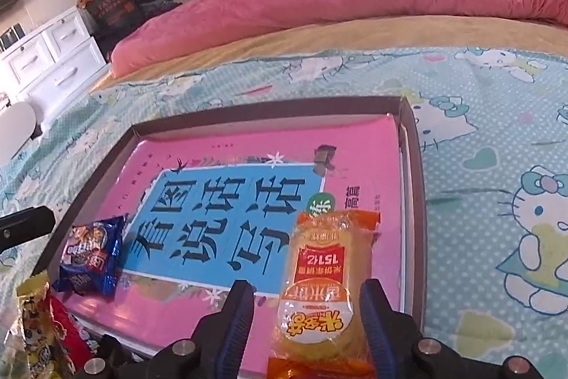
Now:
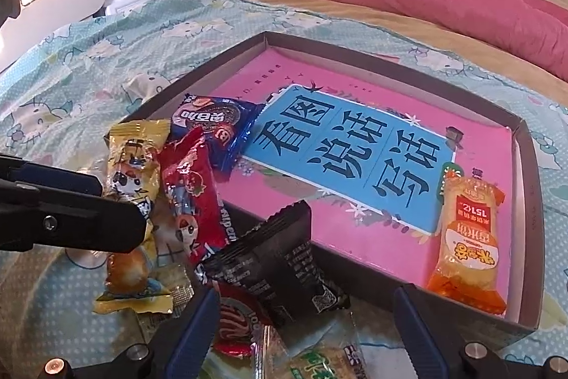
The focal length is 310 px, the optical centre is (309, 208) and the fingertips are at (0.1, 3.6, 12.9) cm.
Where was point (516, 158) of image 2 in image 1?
[405, 147]
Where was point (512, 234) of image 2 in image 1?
[402, 255]
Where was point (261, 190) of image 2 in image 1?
[135, 301]
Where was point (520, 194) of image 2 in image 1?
[406, 197]
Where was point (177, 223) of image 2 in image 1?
[65, 360]
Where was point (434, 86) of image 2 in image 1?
[292, 109]
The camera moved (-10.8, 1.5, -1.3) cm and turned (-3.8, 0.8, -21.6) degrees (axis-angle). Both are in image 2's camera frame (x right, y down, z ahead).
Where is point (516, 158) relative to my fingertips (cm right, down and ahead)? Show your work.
Match in image 1: (405, 147)
Lens distortion: too large to triangulate
Depth ≈ 23.7 cm
Right of the camera ≈ 19.2 cm
Down from the camera ≈ -4.6 cm
Offset = (right, down, depth) - fingertips = (19.2, -4.6, 23.7) - (0.1, 3.6, 12.9) = (19.1, -8.2, 10.8) cm
Would closing now pinch that exact spot? no
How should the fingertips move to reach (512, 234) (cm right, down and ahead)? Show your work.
Match in image 1: (402, 255)
Lens distortion: too large to triangulate
Depth ≈ 19.2 cm
Right of the camera ≈ 15.0 cm
Down from the camera ≈ 1.9 cm
Offset = (right, down, depth) - fingertips = (15.0, 1.9, 19.2) - (0.1, 3.6, 12.9) = (14.9, -1.7, 6.3) cm
Would closing now pinch that exact spot? no
